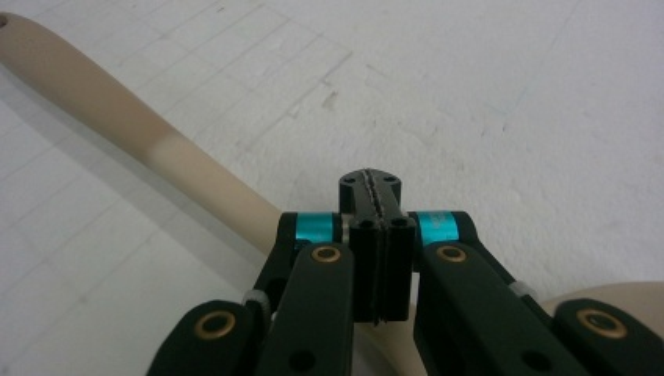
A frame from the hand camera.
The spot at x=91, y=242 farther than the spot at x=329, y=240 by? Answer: 0.034 m
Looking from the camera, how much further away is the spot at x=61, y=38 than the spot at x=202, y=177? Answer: 0.041 m
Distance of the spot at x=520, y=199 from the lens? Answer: 0.125 m
